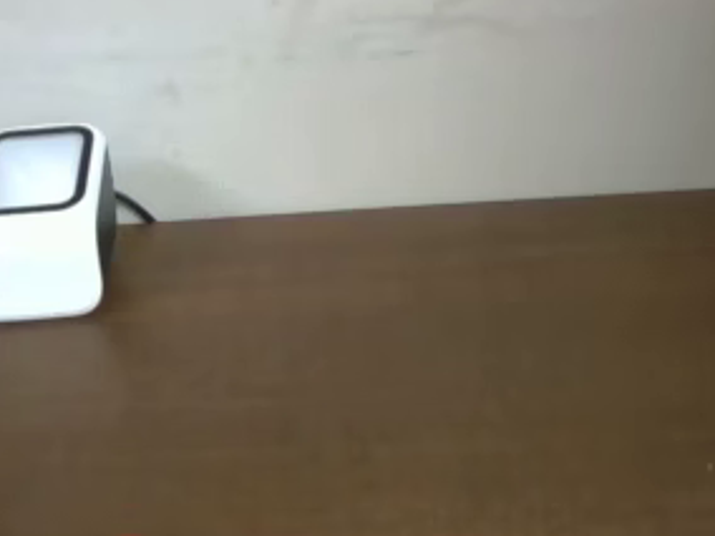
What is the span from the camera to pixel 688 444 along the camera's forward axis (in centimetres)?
38.3

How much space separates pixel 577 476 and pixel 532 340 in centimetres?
11.3

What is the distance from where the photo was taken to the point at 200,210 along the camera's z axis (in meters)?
0.630

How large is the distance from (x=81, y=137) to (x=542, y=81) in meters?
0.327

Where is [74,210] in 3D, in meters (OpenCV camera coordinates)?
(-0.172, -0.035, 0.481)

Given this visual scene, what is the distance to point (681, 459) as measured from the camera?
374mm

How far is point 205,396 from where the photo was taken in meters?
0.420

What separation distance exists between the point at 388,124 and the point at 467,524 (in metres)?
0.347

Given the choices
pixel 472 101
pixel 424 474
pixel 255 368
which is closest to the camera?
pixel 424 474

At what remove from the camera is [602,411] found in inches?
15.92

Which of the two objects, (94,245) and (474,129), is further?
(474,129)

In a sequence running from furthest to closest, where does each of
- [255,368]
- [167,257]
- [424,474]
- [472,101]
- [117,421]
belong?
[472,101] > [167,257] > [255,368] > [117,421] > [424,474]

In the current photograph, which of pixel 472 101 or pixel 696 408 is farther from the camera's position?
pixel 472 101

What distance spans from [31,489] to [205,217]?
31.3 centimetres

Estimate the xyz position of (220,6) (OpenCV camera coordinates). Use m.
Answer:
(-0.096, -0.180, 0.564)

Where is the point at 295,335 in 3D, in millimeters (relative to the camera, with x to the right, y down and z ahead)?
(-37, 39, 471)

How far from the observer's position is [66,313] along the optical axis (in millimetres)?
490

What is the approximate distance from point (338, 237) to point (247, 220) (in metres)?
0.079

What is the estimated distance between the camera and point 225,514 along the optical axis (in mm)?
341

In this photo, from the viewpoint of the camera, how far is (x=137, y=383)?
0.430 meters

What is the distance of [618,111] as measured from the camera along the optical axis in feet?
2.049

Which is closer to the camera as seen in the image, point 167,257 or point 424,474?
point 424,474
